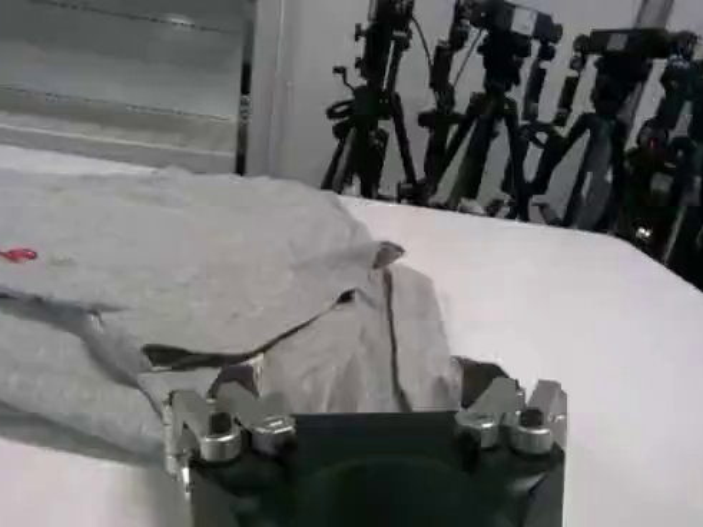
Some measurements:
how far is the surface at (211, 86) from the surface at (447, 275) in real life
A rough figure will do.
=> 1.02 m
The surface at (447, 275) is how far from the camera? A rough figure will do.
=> 0.38 m
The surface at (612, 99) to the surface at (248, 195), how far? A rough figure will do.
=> 0.95 m
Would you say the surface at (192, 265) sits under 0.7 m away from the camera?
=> Yes
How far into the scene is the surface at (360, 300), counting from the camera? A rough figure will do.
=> 0.30 m
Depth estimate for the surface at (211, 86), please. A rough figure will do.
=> 1.19 m
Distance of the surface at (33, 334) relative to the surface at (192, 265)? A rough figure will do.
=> 0.11 m
